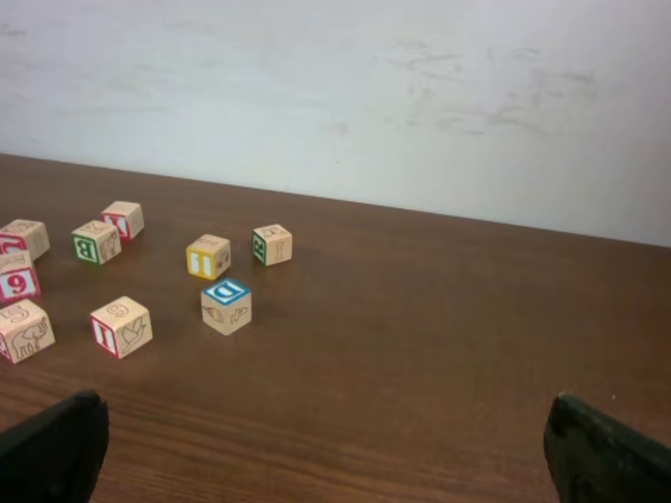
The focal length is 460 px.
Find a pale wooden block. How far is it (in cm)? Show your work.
Pixel: (18, 327)
Opposite edges: (9, 305), (31, 355)
Span in the image = sqrt((31 - 9)^2 + (355 - 305)^2) = 55 px
Actual span: about 4.0 cm
Distance from the camera = focal length * actual span / span in the image = 460 * 4.0 / 55 = 33.5 cm
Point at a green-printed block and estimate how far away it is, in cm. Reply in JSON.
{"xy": [84, 243], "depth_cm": 43.7}
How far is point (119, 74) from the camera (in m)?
0.61
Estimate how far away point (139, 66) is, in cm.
60.0
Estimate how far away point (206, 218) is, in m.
0.56
